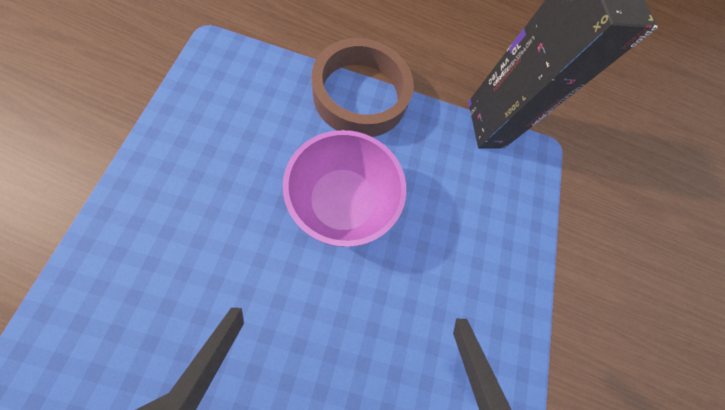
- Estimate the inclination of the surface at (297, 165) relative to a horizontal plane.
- 77 degrees
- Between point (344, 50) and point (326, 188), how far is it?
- 13.7 cm
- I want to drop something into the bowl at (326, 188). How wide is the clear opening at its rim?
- 8.4 cm
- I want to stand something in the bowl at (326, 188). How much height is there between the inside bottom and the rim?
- 3.5 cm
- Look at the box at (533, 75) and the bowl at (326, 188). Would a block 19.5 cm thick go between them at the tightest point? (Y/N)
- N
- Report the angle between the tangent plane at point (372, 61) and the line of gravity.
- 0 degrees
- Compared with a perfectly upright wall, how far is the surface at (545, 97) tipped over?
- 0 degrees
